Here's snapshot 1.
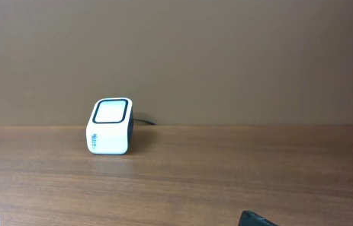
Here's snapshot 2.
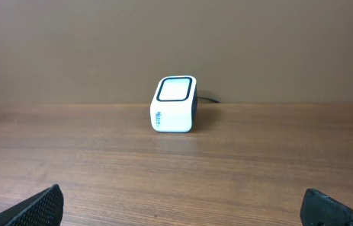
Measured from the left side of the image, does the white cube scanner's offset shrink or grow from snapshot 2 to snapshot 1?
shrink
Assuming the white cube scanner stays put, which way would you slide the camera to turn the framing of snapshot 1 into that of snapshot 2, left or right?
left
